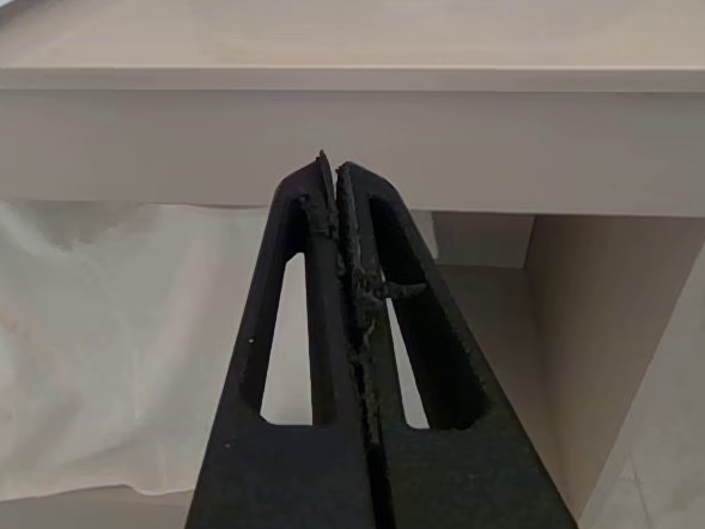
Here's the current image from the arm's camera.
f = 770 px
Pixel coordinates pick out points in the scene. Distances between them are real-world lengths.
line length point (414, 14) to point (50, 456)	55.5 centimetres
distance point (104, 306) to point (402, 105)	37.6 centimetres
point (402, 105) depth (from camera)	41.5 centimetres
